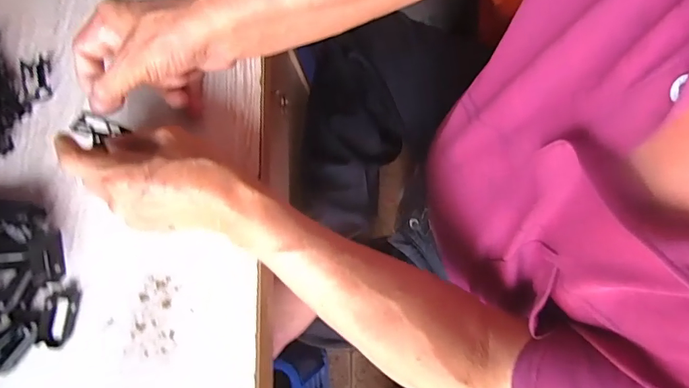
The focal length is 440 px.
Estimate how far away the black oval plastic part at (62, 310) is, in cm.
36.2
